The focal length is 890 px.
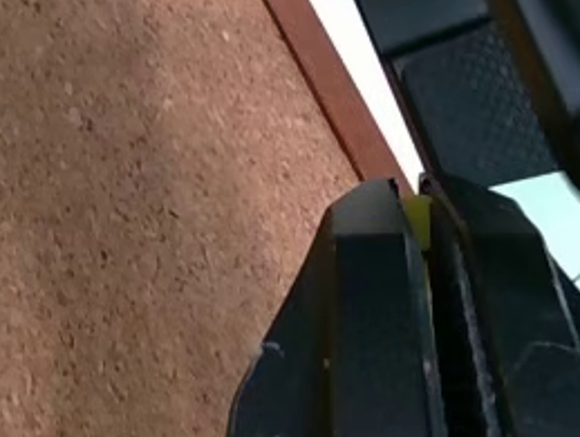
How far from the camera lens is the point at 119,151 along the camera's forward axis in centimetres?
20.2

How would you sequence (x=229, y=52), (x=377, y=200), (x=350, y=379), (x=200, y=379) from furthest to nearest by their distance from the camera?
(x=229, y=52) > (x=200, y=379) > (x=377, y=200) > (x=350, y=379)

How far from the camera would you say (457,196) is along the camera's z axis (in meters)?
0.085

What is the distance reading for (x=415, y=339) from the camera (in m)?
0.069

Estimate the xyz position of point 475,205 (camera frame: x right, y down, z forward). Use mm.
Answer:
(17, -1, 82)

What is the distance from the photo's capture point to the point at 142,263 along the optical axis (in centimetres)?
19.5

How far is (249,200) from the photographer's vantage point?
0.223m

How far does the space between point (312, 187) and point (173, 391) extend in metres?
0.074

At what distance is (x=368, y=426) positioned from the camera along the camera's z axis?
6.3 centimetres

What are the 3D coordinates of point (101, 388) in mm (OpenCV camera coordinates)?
(-37, 33, 179)

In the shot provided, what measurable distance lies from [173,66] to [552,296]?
0.541ft

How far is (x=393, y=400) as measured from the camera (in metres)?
0.064

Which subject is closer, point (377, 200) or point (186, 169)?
point (377, 200)

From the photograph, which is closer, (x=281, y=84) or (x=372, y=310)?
(x=372, y=310)

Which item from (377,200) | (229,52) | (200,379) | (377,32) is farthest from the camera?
(229,52)

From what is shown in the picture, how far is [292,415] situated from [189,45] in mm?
175

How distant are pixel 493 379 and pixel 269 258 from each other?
15.4cm

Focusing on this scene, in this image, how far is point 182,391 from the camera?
191mm

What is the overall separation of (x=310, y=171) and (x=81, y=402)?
94 millimetres

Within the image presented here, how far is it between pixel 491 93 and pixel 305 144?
127 millimetres

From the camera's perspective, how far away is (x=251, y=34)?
246 millimetres

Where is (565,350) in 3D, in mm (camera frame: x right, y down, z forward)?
(21, 10, 67)

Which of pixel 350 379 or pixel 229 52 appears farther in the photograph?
pixel 229 52
